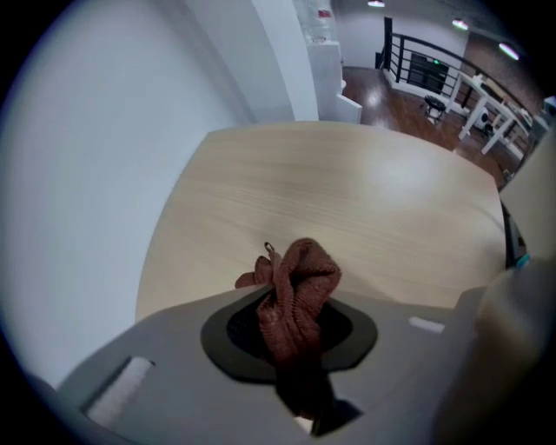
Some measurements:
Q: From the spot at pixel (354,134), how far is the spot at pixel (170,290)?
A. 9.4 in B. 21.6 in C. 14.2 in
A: B.
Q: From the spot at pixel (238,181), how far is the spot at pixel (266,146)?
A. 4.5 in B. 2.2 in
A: A.
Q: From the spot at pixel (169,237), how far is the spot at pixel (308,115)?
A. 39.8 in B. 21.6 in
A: A.
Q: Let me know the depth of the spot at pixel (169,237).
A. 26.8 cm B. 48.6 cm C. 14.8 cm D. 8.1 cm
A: A.
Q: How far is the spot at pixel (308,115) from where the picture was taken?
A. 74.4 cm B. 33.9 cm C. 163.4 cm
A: A.
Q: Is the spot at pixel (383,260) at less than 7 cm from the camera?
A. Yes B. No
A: B.
